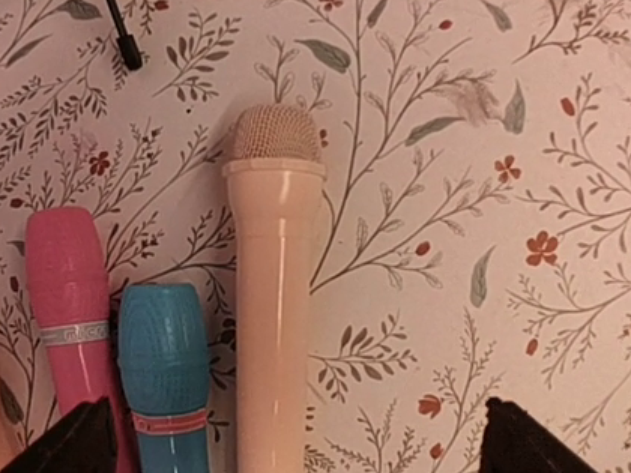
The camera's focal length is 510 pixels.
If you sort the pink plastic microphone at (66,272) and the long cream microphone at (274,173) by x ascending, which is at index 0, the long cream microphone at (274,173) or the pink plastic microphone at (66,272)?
the pink plastic microphone
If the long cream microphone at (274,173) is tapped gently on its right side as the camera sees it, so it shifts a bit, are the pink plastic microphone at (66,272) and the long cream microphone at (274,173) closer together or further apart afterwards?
closer together
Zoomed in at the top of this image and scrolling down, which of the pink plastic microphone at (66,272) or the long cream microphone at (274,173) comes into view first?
the long cream microphone
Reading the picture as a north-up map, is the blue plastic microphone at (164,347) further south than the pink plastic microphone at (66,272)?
yes
